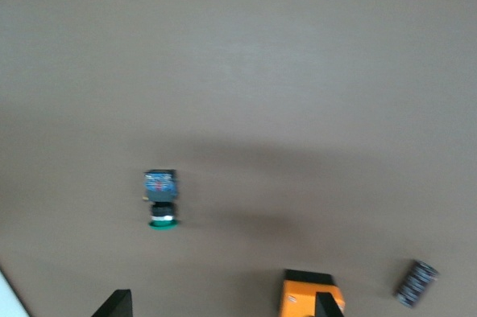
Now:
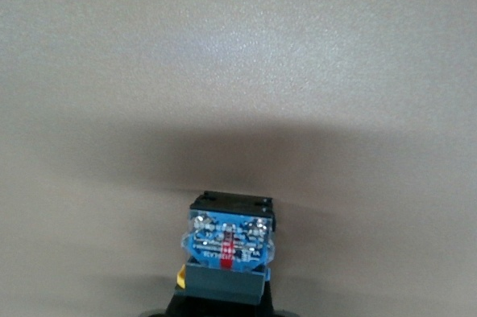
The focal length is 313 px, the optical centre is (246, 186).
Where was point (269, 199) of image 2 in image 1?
[172, 170]
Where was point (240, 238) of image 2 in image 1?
[161, 181]
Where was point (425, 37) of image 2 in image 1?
[216, 116]
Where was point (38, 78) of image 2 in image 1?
[94, 131]
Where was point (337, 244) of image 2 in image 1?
[199, 184]
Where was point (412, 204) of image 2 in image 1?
[221, 169]
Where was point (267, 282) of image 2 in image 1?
[175, 199]
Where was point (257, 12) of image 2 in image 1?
[164, 110]
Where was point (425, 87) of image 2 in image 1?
[219, 130]
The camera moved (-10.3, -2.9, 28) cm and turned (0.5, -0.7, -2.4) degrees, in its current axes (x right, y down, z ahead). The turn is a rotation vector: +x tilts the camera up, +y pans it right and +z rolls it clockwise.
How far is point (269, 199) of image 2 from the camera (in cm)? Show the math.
Same point in image 1: (172, 170)
Lens distortion: small
Without the rotation = (172, 170) rotated by (-0.5, 0.7, 2.4) degrees = (177, 170)
Parallax in x = 177 − 269 = -92 px
Pixels from centre = 177 − 246 = -69 px
Depth = (focal length × move right − pixels from centre × move ahead) ÷ parallax = (313 × (-10.3) − (-69) × 28) ÷ (-92) = (-3223.9 − (-1932)) ÷ (-92) = -1291.9 ÷ (-92) = 14.0 cm
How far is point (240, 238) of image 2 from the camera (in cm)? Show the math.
Same point in image 1: (161, 181)
Lens distortion: small
Without the rotation = (161, 181) rotated by (-0.5, 0.7, 2.4) degrees = (165, 180)
Parallax in x = 165 − 240 = -75 px
Pixels from centre = 165 − 246 = -81 px
Depth = (focal length × move right − pixels from centre × move ahead) ÷ parallax = (313 × (-10.3) − (-81) × 28) ÷ (-75) = (-3223.9 − (-2268)) ÷ (-75) = -955.9 ÷ (-75) = 12.7 cm
